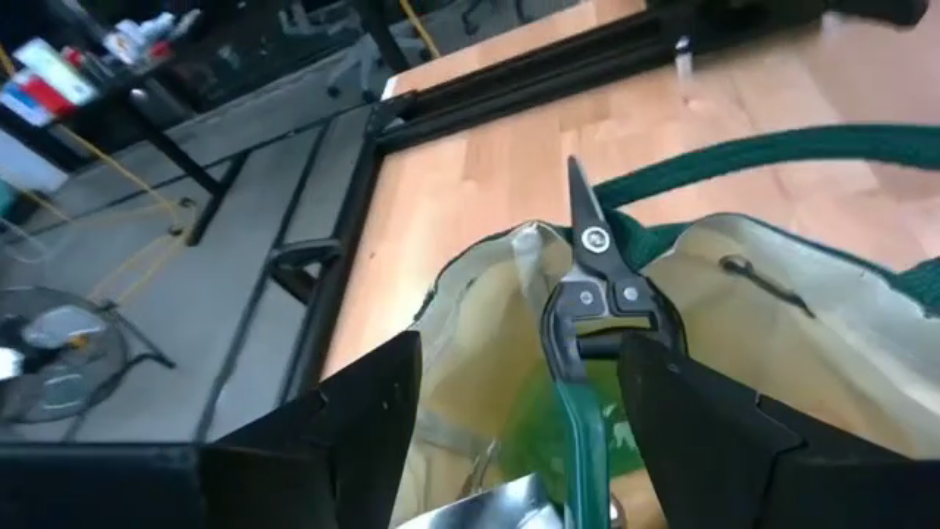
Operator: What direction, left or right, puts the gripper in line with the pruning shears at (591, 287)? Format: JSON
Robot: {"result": "right"}
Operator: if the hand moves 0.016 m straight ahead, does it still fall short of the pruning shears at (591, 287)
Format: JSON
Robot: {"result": true}
